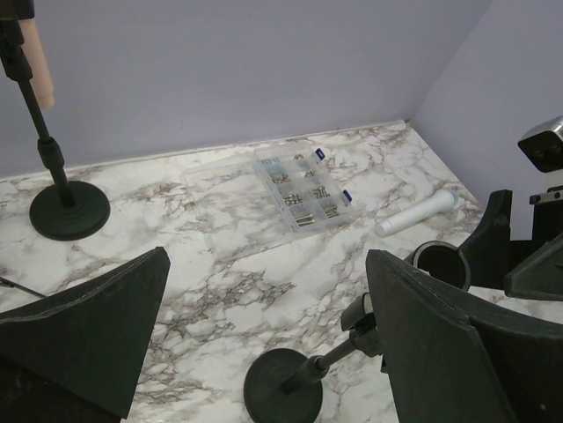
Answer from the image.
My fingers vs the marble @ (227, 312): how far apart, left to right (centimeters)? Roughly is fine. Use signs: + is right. -8
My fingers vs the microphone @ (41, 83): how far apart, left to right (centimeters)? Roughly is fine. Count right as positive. -28
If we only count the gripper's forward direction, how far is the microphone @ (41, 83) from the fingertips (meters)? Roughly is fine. 0.30
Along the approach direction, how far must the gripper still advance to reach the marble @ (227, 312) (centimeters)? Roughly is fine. 14
